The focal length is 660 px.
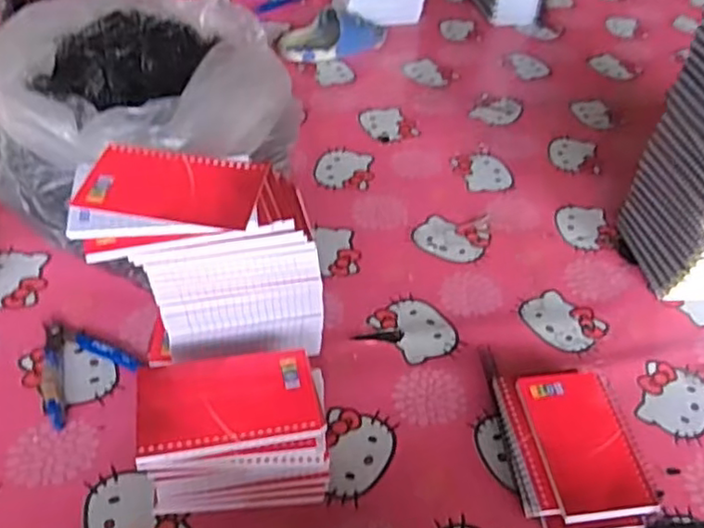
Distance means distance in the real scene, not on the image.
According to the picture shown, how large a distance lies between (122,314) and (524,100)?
67.0cm

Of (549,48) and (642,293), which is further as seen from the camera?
(549,48)

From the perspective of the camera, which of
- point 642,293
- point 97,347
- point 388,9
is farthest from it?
point 388,9

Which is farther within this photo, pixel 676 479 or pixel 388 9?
pixel 388 9

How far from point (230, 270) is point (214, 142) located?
0.139 m

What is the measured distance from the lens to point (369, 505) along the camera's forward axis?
20.49 inches

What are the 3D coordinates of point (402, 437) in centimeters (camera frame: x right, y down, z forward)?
(4.5, 15.3, 56.7)

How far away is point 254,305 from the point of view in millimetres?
558

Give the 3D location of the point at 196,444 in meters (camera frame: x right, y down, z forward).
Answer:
(-0.110, 0.130, 0.466)

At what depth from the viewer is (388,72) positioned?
1.035 metres

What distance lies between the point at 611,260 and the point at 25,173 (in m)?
0.620

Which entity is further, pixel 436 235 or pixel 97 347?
pixel 436 235

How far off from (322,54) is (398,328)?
54.7 cm

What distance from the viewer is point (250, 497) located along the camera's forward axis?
1.684ft

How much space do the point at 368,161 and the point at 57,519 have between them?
54.5 cm

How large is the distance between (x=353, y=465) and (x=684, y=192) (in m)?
0.439

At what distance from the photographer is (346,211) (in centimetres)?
78.4

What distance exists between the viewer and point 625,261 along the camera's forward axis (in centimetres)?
74.9

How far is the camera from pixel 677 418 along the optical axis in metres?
0.600

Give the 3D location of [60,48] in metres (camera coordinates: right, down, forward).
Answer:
(-0.294, -0.216, 0.695)

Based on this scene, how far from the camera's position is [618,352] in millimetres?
649

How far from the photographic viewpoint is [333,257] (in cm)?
72.3

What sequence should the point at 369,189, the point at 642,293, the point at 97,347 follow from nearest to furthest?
the point at 97,347
the point at 642,293
the point at 369,189
